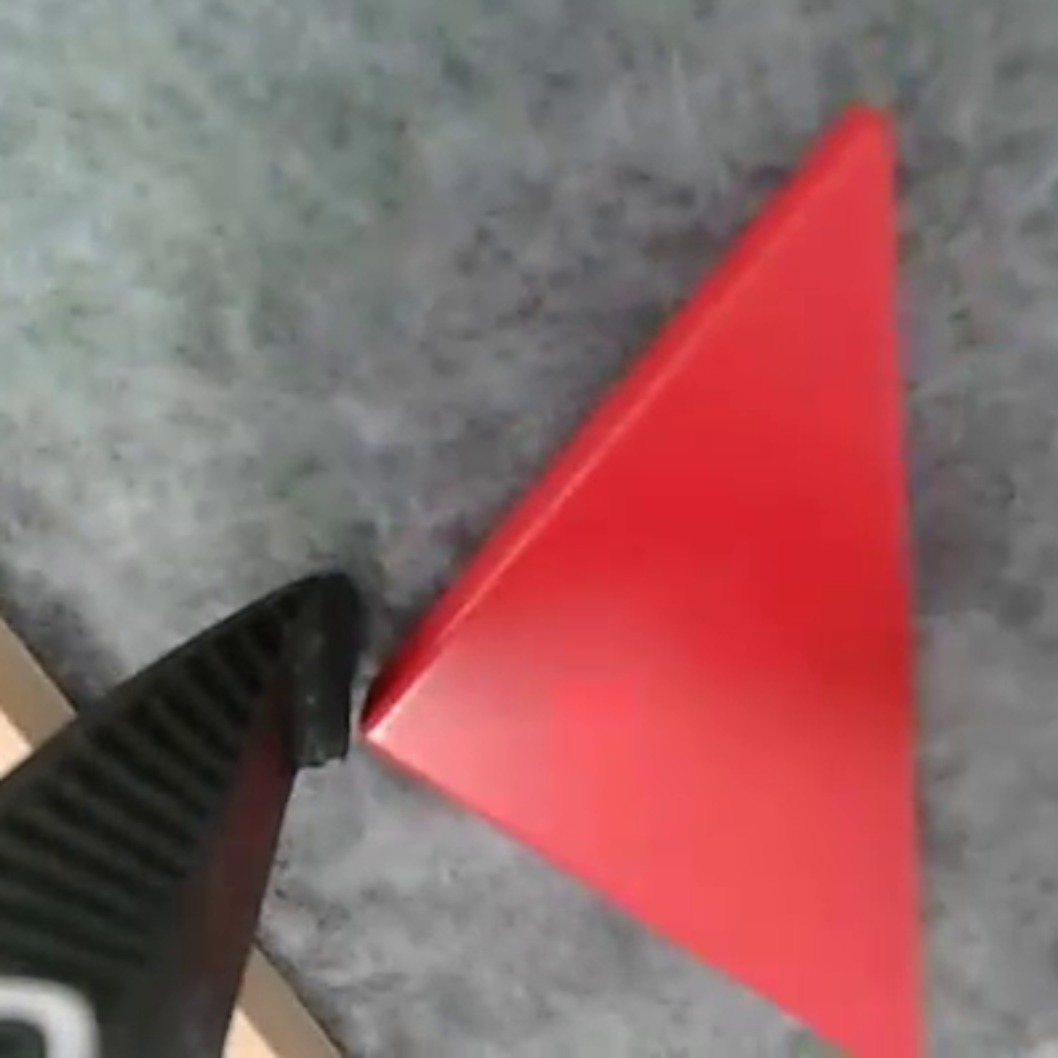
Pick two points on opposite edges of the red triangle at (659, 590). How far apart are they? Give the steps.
True span ~ 3.8 cm
Endpoints: (444, 597), (908, 582)
Span in pixels = sqrt((908 - 444)**2 + (597 - 582)**2) = 464 px
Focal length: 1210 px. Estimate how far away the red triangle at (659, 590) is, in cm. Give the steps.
Depth = focal length * true span / span in pixels = 1210 * 3.8 / 464 = 9.9 cm
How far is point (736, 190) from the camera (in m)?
0.095
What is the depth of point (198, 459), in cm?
10.8
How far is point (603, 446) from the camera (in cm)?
9.7
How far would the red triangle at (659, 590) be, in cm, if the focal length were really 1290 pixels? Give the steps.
Depth = focal length * true span / span in pixels = 1290 * 3.8 / 464 = 10.6 cm
